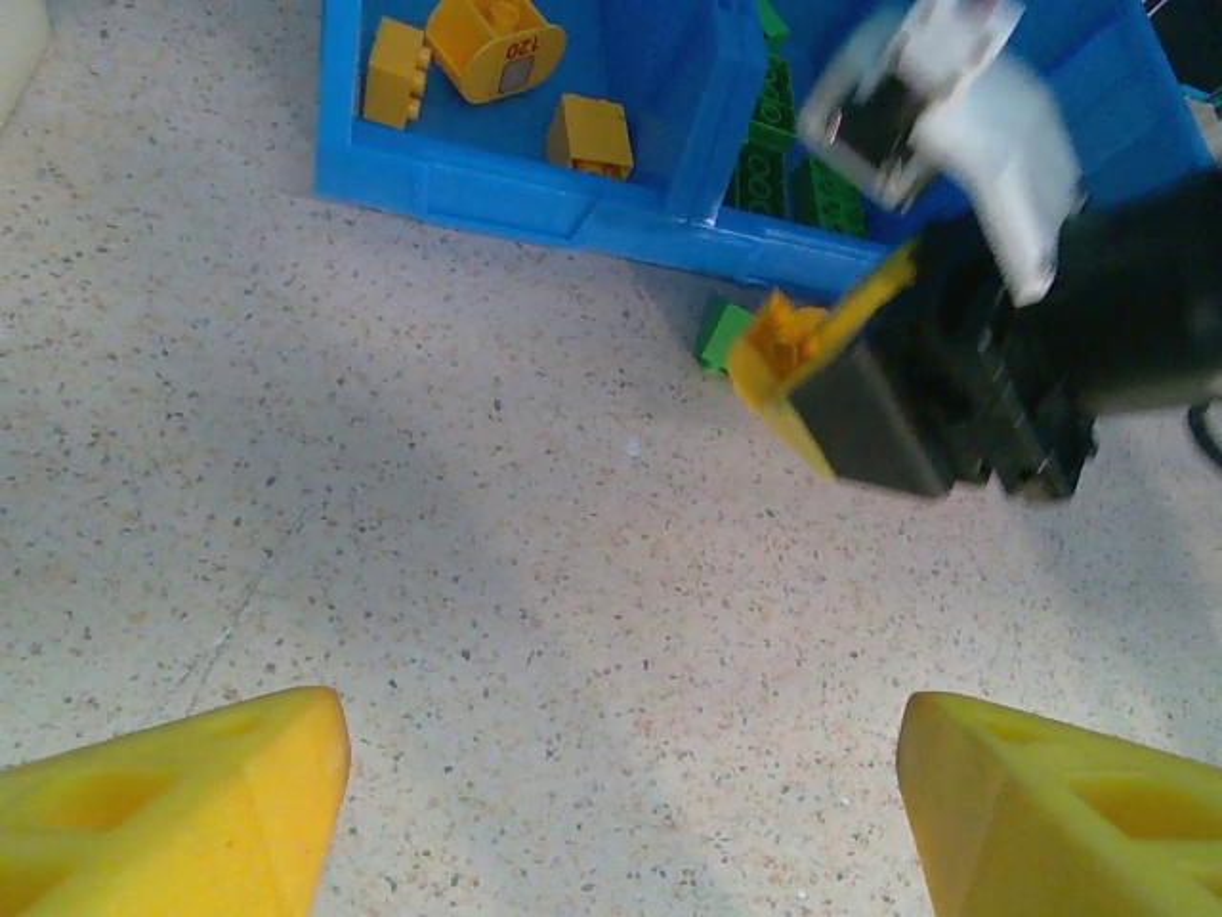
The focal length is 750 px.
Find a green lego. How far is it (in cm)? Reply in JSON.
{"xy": [718, 319], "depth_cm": 35.4}
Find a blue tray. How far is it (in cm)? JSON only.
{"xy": [680, 62], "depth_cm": 32.0}
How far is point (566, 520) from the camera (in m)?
0.312
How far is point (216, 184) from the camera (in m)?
0.311
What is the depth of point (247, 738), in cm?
7.5
